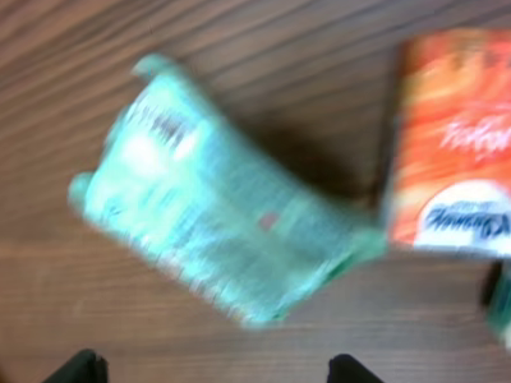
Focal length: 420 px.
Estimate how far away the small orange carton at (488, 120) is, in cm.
13.9
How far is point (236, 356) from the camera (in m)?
0.22
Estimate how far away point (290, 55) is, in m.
0.17
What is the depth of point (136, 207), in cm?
17.8
